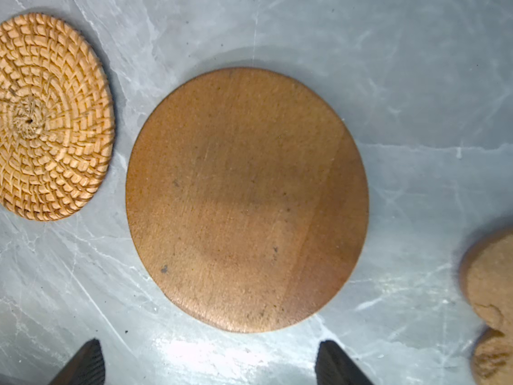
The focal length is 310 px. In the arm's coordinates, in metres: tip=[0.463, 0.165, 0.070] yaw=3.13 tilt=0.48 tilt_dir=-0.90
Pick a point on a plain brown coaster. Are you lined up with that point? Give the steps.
Plain brown coaster: pixel (247, 203)
Going straight down, the gripper lands at: (249, 295)
Error right in the picture: about -0.001 m
Error up in the picture: about 0.040 m
Picture right, in the arm's axes = (cos(yaw), sin(yaw)) = (cos(3.13), sin(3.13)) = (-1.000, 0.012)
Picture up, in the arm's axes = (-sin(yaw), cos(yaw)) = (-0.012, -1.000)
Move = error right * picture right + error up * picture up = -0.001 * (-1.000, 0.012) + 0.040 * (-0.012, -1.000) = (0.001, -0.040) m
Goal = tip + move = (0.463, 0.165) + (0.001, -0.040) = (0.464, 0.125) m
Distance to move = sqrt(0.001^2 + (-0.040)^2) = 0.040 m
Lined up (within 0.02 m)? 0.040 >= 0.02, so no
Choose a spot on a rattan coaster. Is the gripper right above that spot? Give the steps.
Rattan coaster: pixel (39, 110)
Going straight down, the gripper lands at: (249, 295)
Error right in the picture: about -0.121 m
Error up in the picture: about 0.082 m
Picture right, in the arm's axes = (cos(yaw), sin(yaw)) = (cos(3.13), sin(3.13)) = (-1.000, 0.012)
Picture up, in the arm's axes = (-sin(yaw), cos(yaw)) = (-0.012, -1.000)
Move = error right * picture right + error up * picture up = -0.121 * (-1.000, 0.012) + 0.082 * (-0.012, -1.000) = (0.120, -0.083) m
Goal = tip + move = (0.463, 0.165) + (0.120, -0.083) = (0.583, 0.082) m
Distance to move = sqrt(0.120^2 + (-0.083)^2) = 0.146 m
Lined up (within 0.02 m)? 0.146 >= 0.02, so no
